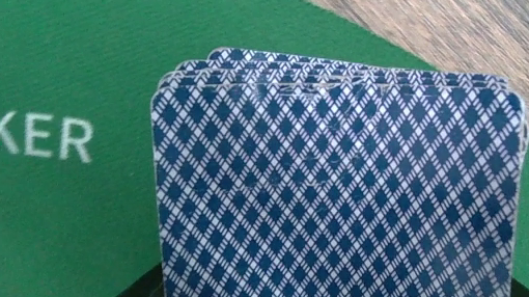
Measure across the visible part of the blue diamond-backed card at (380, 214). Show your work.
Actual size ≈ 5.5 cm
Opposite edges: (159, 214), (516, 214)
Apparent size = 516 − 159 = 357 px
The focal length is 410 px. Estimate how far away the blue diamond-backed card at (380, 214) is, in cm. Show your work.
Distance = focal length × actual size ÷ apparent size = 410 × 5.5 ÷ 357 = 6.3 cm
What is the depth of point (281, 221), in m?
0.063
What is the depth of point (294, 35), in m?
0.096
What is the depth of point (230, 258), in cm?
6.5
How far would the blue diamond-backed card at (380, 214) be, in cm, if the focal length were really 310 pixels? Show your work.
Distance = focal length × actual size ÷ apparent size = 310 × 5.5 ÷ 357 = 4.8 cm
